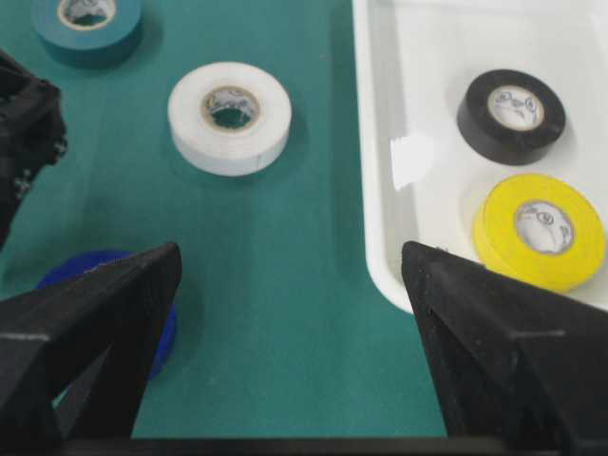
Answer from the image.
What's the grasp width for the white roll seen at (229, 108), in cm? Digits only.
7.3
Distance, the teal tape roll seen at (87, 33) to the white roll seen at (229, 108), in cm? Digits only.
10.3
